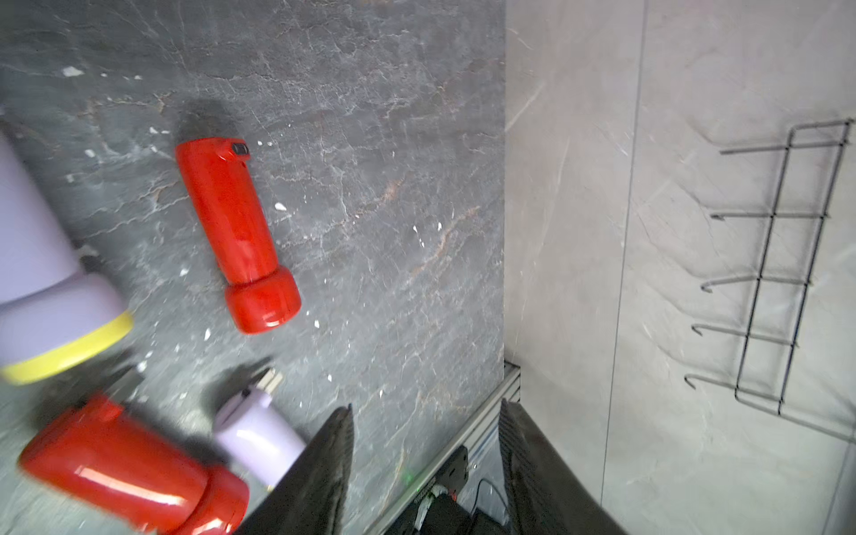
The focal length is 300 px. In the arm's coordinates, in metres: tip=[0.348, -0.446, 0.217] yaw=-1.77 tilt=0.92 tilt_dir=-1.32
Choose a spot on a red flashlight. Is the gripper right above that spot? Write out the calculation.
Red flashlight: at (236, 232)
Going straight down, the gripper lands at: (245, 319)
Offset right in the picture ≈ -0.001 m
Offset up in the picture ≈ 0.053 m
Picture right, in the arm's axes = (cos(yaw), sin(yaw)) = (cos(-1.77), sin(-1.77)) = (-0.198, -0.980)
Picture up, in the arm's axes = (-sin(yaw), cos(yaw)) = (0.980, -0.198)
Move = offset right × picture right + offset up × picture up = -0.001 × (-0.198, -0.980) + 0.053 × (0.980, -0.198) = (0.052, -0.010) m
Goal = tip + move = (0.348, -0.446) + (0.052, -0.010) = (0.400, -0.456) m
Length of the move = √(0.052² + (-0.010)²) = 0.053 m
Lined up (within 0.02 m)? 0.053 ≥ 0.02, so no
